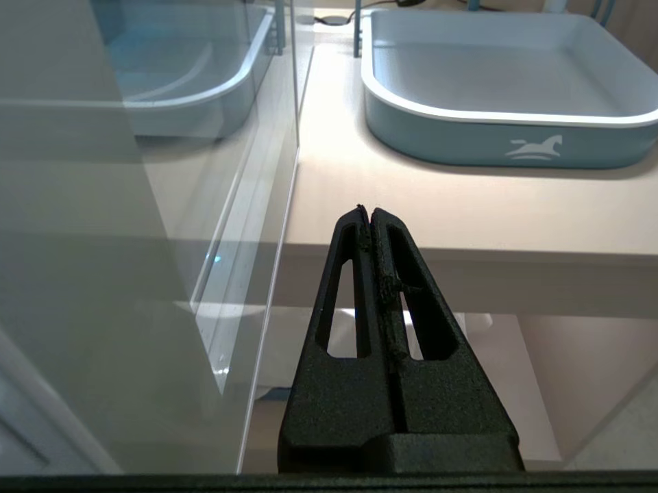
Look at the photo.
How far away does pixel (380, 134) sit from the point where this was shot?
50.2 centimeters

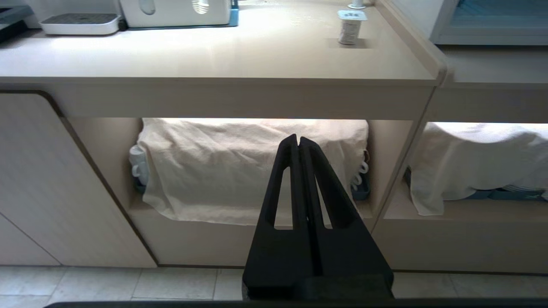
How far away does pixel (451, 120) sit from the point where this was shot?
60.9 centimeters

